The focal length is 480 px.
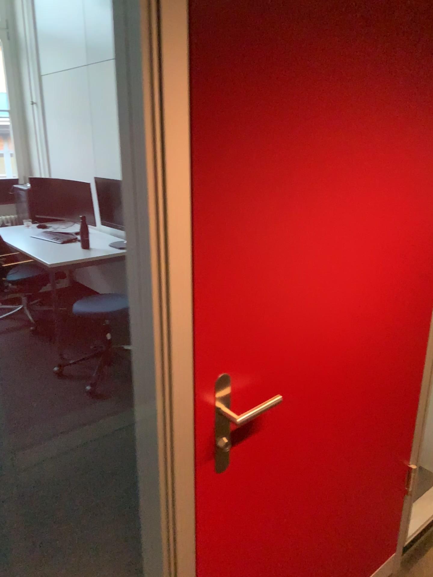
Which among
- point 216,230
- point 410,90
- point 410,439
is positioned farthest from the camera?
point 410,439

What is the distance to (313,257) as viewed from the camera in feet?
3.53

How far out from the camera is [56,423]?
2.73m

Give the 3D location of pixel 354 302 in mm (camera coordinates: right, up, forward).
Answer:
(357, -51, 1234)

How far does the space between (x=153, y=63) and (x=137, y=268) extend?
1.08 feet

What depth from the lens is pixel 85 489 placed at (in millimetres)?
2244

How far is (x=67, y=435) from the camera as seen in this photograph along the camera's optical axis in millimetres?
2633

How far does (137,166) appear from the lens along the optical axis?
781 millimetres

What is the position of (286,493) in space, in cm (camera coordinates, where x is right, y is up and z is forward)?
(18, -55, 123)

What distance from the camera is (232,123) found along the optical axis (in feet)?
2.76

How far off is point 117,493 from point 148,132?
6.38 feet

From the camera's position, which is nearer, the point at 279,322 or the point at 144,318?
the point at 144,318

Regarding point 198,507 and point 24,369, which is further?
point 24,369

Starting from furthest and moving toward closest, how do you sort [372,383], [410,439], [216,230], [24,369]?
1. [24,369]
2. [410,439]
3. [372,383]
4. [216,230]

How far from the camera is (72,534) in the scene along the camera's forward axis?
6.53ft

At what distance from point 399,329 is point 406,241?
0.28 m

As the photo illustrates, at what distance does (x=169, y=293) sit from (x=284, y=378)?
41 centimetres

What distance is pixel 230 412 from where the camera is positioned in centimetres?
101

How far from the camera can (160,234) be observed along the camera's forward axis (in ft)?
2.64

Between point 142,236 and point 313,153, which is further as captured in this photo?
point 313,153

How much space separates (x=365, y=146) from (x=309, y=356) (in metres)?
0.51

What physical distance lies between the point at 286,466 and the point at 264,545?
0.22 meters

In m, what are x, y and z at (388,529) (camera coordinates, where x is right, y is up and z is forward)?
(0.63, -0.90, 1.74)
